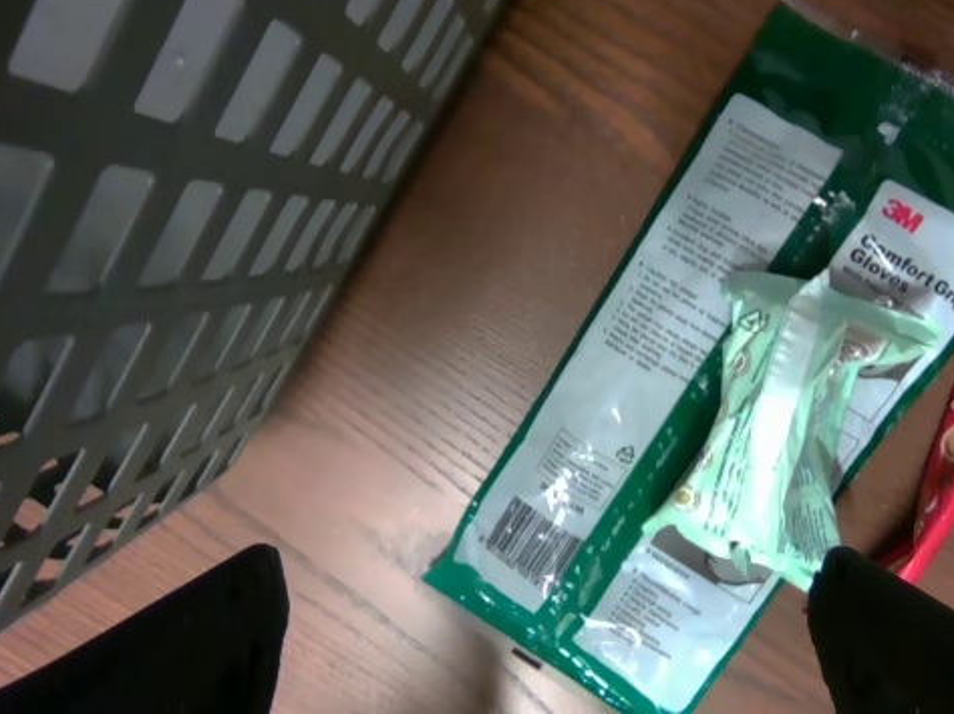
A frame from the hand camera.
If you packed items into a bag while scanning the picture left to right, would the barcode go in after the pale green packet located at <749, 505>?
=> no
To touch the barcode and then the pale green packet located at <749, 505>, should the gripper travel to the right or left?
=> right
